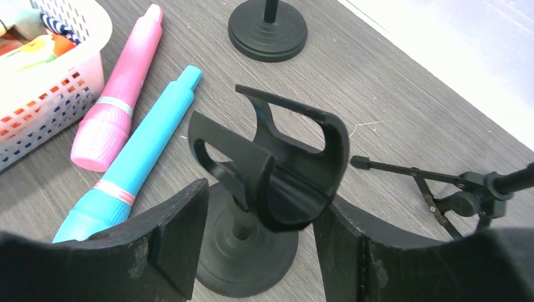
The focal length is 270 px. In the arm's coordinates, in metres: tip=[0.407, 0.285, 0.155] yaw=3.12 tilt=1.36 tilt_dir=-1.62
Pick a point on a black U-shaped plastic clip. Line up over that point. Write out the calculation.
Black U-shaped plastic clip: pixel (281, 176)
Where the gripper would land: (258, 187)
Offset right in the picture: about 0.003 m
Offset up in the picture: about -0.013 m, after correcting for the viewing angle (in raw pixels, the point is above the landing spot)
Picture right, in the arm's axes = (cos(yaw), sin(yaw)) = (cos(3.12), sin(3.12)) = (-1.000, 0.022)
Picture up, in the arm's axes = (-sin(yaw), cos(yaw)) = (-0.022, -1.000)
Move = offset right * picture right + offset up * picture up = 0.003 * (-1.000, 0.022) + (-0.013) * (-0.022, -1.000) = (-0.003, 0.013) m
New position = tip + move = (0.407, 0.285) + (-0.003, 0.013) = (0.404, 0.298) m
Distance to move = sqrt((-0.003)^2 + 0.013^2) = 0.013 m
Already lined up (within 0.02 m)? 0.013 < 0.02, so yes
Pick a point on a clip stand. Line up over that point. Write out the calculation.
Clip stand: pixel (273, 157)
Where the gripper would land: (258, 187)
Offset right in the picture: about -0.005 m, after correcting for the viewing angle (in raw pixels, the point is right of the landing spot)
Offset up in the picture: about -0.021 m, after correcting for the viewing angle (in raw pixels, the point is above the landing spot)
Picture right, in the arm's axes = (cos(yaw), sin(yaw)) = (cos(3.12), sin(3.12)) = (-1.000, 0.022)
Picture up, in the arm's axes = (-sin(yaw), cos(yaw)) = (-0.022, -1.000)
Move = offset right * picture right + offset up * picture up = -0.005 * (-1.000, 0.022) + (-0.021) * (-0.022, -1.000) = (0.005, 0.021) m
New position = tip + move = (0.407, 0.285) + (0.005, 0.021) = (0.412, 0.306) m
Distance to move = sqrt(0.005^2 + 0.021^2) = 0.022 m
Already lined up (within 0.02 m)? 0.022 >= 0.02, so no
